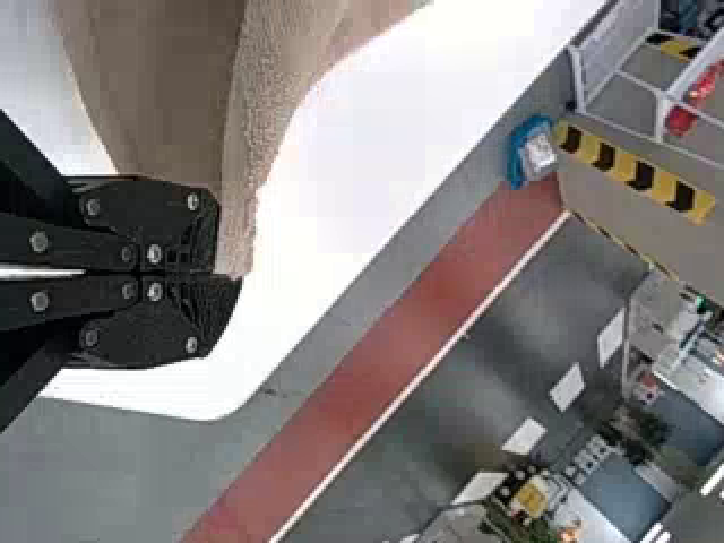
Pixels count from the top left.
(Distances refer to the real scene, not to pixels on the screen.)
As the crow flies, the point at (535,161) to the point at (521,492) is 704.5 centimeters.
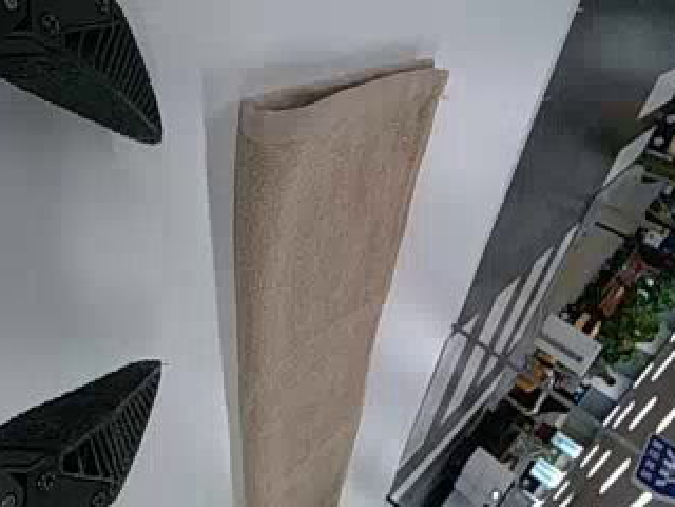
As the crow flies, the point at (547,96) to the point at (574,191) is 239.4 centimeters.
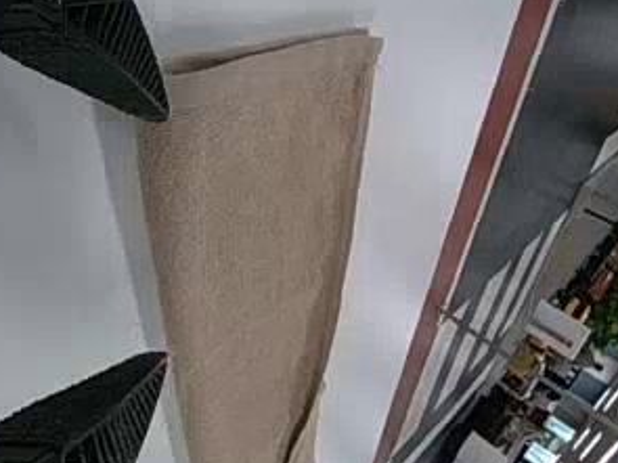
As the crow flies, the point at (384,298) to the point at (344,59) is 33.2 centimeters.
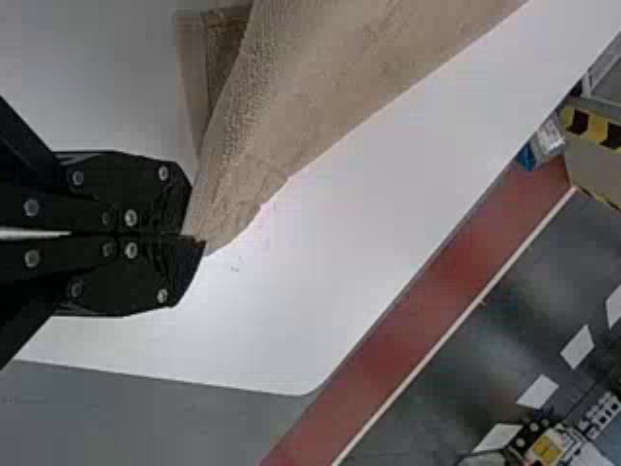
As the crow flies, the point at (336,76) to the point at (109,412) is 162.3 centimeters.
